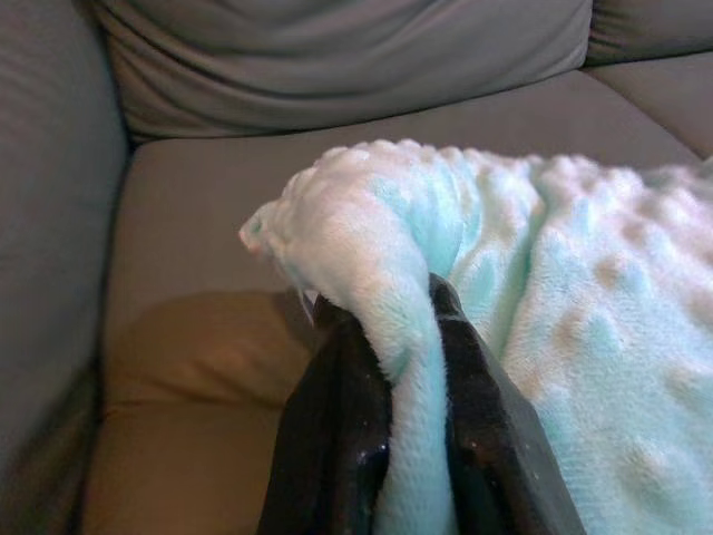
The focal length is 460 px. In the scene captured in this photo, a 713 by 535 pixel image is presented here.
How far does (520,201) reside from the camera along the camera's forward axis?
0.423 feet

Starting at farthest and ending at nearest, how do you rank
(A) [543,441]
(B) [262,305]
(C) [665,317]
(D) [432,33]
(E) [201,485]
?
(D) [432,33]
(B) [262,305]
(E) [201,485]
(C) [665,317]
(A) [543,441]

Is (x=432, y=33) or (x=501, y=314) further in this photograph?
(x=432, y=33)

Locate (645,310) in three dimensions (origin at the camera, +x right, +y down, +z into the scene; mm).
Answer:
(63, 10, 100)

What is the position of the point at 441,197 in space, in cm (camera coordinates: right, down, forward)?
(2.0, -1.7, 11.4)

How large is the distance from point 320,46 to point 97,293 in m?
0.274

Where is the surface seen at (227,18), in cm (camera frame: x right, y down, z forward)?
(-11.1, -20.7, 37.9)

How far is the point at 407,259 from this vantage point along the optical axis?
7.7 cm

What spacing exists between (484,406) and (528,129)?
0.448m

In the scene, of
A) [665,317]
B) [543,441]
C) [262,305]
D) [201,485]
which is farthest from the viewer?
[262,305]

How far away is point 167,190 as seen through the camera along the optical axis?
1.327ft

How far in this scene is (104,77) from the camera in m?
0.414

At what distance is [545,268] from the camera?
11.2 cm

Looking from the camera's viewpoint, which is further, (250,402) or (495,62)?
(495,62)

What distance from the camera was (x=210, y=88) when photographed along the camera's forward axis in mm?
416

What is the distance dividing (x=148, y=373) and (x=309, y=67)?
0.289m

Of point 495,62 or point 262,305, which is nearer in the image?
point 262,305

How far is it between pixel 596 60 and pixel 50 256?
608 mm

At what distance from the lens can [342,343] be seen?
6.8cm

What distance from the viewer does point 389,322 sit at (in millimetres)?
65

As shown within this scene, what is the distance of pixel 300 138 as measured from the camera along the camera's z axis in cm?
44.1

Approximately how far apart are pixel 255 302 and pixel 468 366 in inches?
11.11

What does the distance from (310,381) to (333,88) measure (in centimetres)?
40.4
